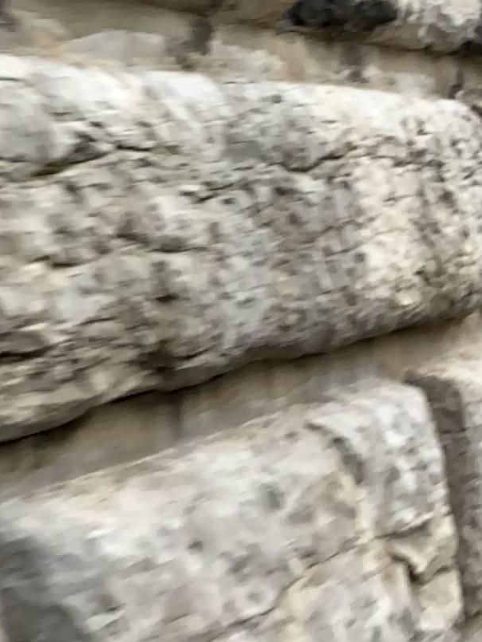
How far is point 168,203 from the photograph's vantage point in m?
1.27

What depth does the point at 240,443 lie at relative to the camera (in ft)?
4.67

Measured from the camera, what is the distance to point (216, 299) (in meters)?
1.33

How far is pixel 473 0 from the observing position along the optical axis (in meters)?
2.15

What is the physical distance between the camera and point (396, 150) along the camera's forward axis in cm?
176

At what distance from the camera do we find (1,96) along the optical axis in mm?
1064

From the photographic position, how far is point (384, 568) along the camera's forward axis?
1618mm

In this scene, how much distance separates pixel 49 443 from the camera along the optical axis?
4.07 feet

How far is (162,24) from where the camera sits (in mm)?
1456

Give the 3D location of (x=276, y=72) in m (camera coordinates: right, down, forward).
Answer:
(0.05, -0.32, 1.64)

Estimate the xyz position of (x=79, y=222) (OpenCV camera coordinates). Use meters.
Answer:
(-0.14, -0.09, 1.13)
